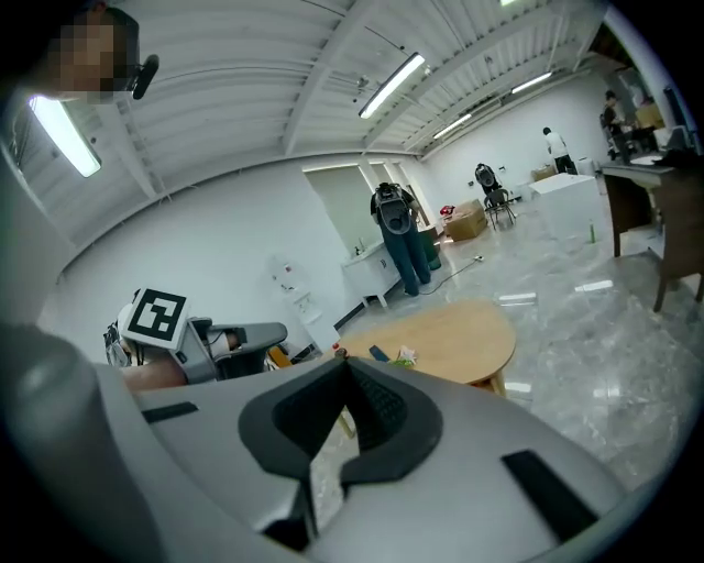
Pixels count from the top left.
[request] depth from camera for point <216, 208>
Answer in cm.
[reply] About 172.9 centimeters.
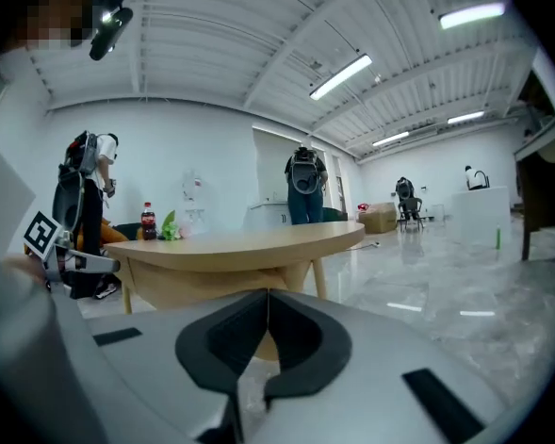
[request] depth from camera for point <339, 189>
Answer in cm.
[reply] About 466.3 centimeters.
